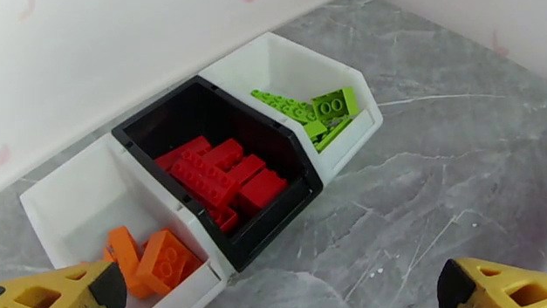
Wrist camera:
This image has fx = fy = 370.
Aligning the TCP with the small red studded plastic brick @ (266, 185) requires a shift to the left.
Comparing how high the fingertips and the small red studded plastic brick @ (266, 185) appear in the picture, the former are lower.
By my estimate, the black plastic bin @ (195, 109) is 40.9cm from the camera.
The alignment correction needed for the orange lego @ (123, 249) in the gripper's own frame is 14.6cm to the left and 16.3cm down.
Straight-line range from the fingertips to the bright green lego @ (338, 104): 33.1cm.
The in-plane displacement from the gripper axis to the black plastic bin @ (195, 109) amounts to 10.0cm to the left and 10.7cm down.
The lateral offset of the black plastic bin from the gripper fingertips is 10.0cm to the left.
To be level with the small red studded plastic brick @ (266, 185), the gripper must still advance 21.4cm.
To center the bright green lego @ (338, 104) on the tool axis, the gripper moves 6.2cm to the right and 10.3cm down.
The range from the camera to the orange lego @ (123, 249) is 28.8cm.
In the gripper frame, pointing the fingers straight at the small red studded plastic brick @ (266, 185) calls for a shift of 1.7cm to the left and 14.2cm down.
